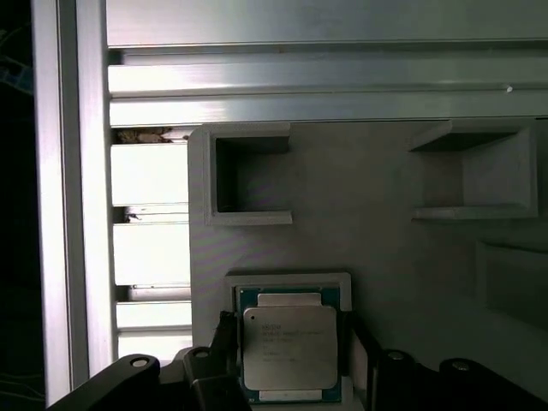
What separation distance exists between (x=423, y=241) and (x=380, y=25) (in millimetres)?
111

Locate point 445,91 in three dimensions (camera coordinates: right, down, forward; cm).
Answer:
(8.9, -6.2, 17.2)

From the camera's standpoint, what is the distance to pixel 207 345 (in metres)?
0.163

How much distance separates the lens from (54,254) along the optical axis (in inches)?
6.66

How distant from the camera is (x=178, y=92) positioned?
171 mm

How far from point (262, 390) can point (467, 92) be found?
0.177 metres

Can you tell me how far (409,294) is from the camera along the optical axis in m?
0.166

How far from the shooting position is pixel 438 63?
6.76 inches

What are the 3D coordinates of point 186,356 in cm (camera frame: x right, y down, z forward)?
(-2.7, 4.5, 10.6)

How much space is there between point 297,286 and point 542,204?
12.8 cm

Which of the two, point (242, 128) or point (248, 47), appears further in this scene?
point (248, 47)

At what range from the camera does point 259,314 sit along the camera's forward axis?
0.150 metres

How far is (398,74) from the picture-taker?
6.76 inches

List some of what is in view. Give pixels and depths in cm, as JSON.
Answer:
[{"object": "cpu", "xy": [289, 350], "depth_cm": 15.0}, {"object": "grey holder", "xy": [376, 247], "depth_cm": 16.5}]

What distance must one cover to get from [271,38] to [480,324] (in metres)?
0.176

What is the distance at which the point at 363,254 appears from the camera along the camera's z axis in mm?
165

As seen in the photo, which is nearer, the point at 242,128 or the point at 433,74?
the point at 242,128
